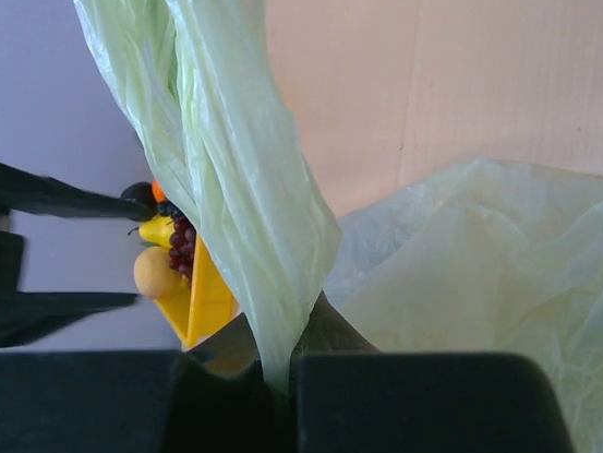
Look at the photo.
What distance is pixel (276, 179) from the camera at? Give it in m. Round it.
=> 0.09 metres
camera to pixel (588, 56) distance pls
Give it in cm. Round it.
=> 22 centimetres
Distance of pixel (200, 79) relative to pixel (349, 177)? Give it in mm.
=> 319 millimetres
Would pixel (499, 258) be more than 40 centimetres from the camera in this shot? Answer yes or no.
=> No
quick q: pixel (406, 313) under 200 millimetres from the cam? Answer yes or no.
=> No
